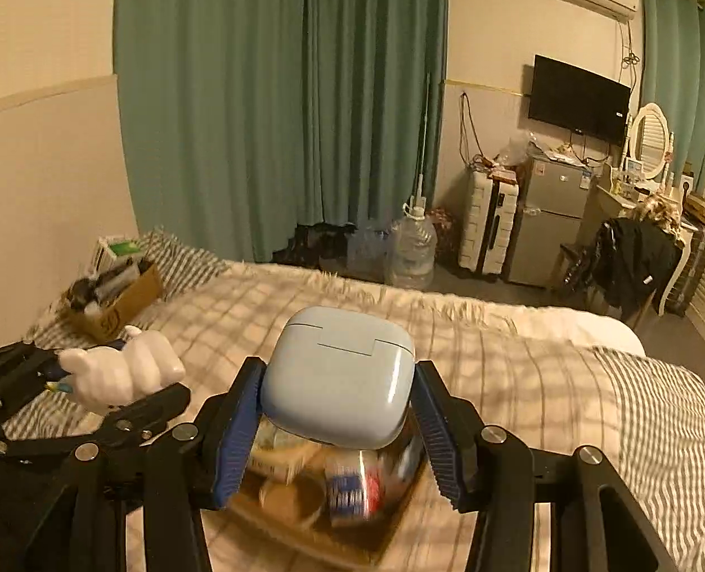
(1) Which object lies further away from the lens, the spot at (326, 142) or the spot at (371, 544)?
Solution: The spot at (326, 142)
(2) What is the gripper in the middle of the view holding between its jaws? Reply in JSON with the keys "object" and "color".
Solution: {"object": "small rounded case, like an earbud case", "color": "pale blue"}
(3) From the camera, how far is the spot at (383, 548) in centimetres? Round it.
Solution: 24 centimetres
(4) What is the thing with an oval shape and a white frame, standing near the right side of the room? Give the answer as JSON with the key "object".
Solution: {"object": "mirror"}
(5) Need the farther of the bed @ (538, 384) and the pale blue earbud case @ (336, 378) from the camera.
Solution: The bed
(6) From the camera's point of view, which is nearer: the spot at (91, 103) or the spot at (387, 350)?
Solution: The spot at (387, 350)
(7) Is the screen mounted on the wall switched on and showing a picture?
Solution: No, it's dark.
